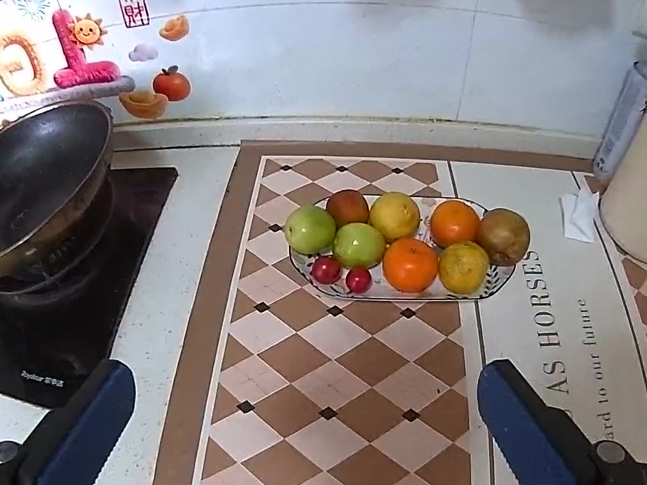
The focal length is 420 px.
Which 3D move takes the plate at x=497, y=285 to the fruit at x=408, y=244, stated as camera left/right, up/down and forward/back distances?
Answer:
left by 10.8 centimeters, then up by 4.8 centimeters, then forward by 0.8 centimeters
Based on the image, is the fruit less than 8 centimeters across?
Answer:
yes
